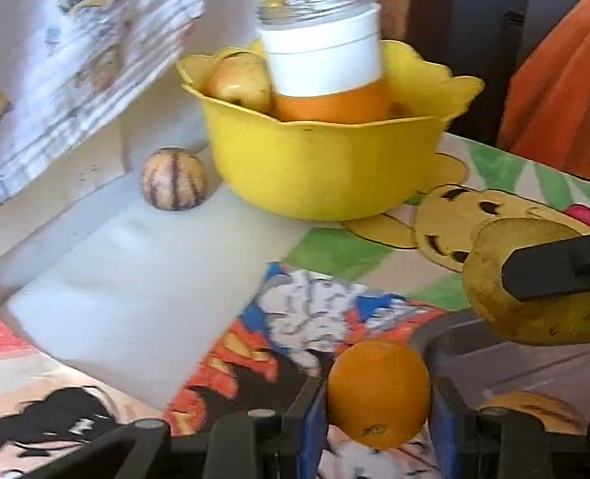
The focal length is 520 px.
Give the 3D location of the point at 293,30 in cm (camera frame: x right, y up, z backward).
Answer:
(-0.4, 13.1, -30.6)

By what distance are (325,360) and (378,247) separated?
11.4cm

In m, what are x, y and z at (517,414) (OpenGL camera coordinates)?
(0.045, -0.037, -0.095)

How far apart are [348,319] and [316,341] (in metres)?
0.024

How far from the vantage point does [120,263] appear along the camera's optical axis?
13.26 inches

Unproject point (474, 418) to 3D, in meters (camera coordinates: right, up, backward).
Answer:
(0.039, -0.040, -0.104)

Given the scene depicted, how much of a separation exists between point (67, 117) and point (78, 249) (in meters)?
0.102

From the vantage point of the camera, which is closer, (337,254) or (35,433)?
(35,433)

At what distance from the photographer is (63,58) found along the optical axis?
265 mm

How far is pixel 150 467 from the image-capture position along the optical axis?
81 mm

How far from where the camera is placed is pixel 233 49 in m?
0.402

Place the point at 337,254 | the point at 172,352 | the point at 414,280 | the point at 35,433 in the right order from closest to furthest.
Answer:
the point at 35,433 < the point at 172,352 < the point at 414,280 < the point at 337,254

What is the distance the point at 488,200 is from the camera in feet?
1.357

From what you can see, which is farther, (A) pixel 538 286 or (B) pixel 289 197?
(B) pixel 289 197

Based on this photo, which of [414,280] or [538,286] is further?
[414,280]

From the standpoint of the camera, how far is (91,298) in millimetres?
308

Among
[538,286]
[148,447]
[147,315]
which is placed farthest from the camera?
[147,315]

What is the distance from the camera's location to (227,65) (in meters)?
0.360

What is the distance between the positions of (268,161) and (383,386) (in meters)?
0.217

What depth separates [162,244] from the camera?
0.356m

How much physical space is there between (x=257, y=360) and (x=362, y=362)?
0.137 meters

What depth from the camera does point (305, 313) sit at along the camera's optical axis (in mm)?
301

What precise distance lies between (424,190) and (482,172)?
65 mm
